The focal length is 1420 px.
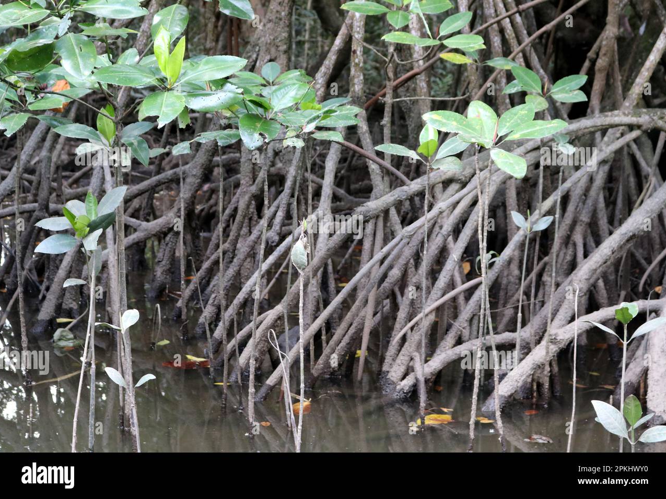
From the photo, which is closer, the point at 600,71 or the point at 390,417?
the point at 390,417

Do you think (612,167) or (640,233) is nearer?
(640,233)

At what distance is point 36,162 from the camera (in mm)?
10909

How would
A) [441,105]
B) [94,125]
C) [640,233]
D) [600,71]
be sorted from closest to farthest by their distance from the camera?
[640,233] < [600,71] < [441,105] < [94,125]

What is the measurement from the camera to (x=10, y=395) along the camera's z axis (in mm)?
6221

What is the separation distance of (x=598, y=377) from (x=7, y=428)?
306cm

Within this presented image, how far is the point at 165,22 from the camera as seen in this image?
12.6 ft

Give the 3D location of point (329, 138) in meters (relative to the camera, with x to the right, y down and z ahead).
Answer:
(-0.01, -0.37, 4.79)

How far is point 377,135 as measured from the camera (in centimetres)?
1254

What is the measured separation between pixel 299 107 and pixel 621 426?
1537mm

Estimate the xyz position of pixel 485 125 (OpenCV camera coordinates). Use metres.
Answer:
(0.41, -0.33, 3.83)

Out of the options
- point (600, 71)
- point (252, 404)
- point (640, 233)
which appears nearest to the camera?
point (252, 404)

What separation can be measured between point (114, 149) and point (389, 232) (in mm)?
3279

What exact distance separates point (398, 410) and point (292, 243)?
0.87 meters

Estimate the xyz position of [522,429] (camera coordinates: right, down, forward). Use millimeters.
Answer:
(780, 740, 5843)

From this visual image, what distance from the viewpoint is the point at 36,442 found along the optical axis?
5.37 metres

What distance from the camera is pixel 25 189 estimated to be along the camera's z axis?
449 inches

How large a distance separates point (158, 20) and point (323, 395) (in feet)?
9.65

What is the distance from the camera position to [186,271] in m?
10.7

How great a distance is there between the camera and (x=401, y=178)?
23.0 ft

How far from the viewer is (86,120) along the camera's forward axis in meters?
14.6

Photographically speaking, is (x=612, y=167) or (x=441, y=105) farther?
(x=441, y=105)
